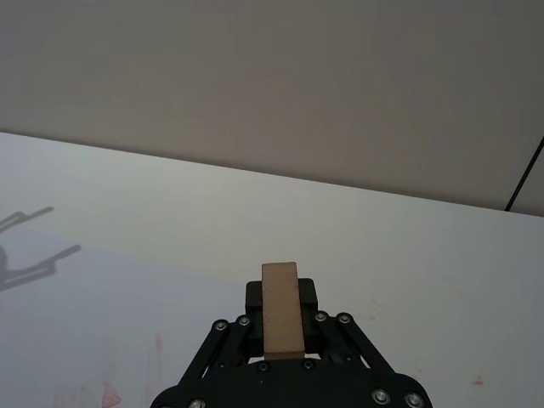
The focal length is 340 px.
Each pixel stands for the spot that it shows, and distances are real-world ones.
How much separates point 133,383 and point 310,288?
160 mm

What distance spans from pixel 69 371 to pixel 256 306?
176 millimetres

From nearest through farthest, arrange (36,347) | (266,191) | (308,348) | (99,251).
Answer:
(308,348)
(36,347)
(99,251)
(266,191)

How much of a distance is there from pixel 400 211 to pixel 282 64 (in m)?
0.21

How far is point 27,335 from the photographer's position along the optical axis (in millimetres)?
255

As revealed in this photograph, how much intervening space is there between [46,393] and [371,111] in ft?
1.21

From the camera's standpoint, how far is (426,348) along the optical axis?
9.89 inches

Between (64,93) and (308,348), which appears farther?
(64,93)

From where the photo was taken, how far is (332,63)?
33.7 cm

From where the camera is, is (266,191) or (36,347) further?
(266,191)

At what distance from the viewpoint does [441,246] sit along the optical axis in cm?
33.2

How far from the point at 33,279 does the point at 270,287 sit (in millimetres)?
259

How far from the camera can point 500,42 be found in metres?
0.29

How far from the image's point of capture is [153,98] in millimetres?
419

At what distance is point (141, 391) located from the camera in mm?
226

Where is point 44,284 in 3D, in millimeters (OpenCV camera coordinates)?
(-200, 71, 294)

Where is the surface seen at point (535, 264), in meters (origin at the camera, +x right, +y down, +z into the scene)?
(0.251, 0.057, 0.314)

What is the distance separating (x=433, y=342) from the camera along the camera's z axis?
0.838 ft

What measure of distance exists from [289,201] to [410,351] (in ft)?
0.65

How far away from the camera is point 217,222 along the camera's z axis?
14.24 inches

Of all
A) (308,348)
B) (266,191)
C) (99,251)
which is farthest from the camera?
(266,191)

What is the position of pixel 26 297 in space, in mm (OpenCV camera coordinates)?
(-207, 79, 282)

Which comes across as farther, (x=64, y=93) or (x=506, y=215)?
(x=64, y=93)
